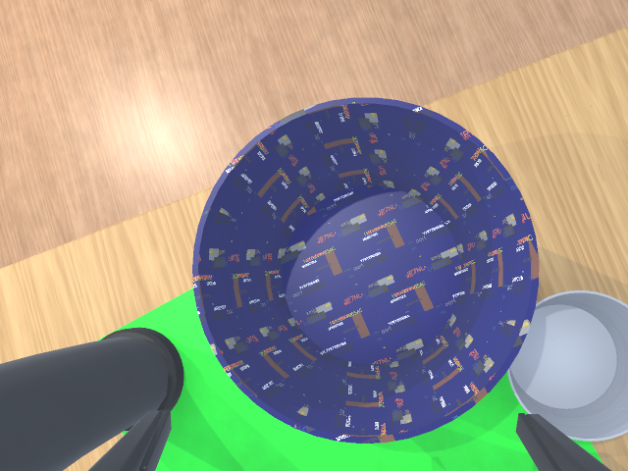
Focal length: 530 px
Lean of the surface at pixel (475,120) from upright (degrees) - 90 degrees
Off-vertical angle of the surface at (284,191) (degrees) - 10 degrees
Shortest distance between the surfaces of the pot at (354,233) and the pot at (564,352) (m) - 0.023 m
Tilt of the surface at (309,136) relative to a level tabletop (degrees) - 83 degrees
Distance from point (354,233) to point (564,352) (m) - 0.198 m
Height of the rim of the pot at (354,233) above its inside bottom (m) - 0.148 m
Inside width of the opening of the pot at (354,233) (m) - 0.203 m
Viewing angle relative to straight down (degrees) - 11 degrees
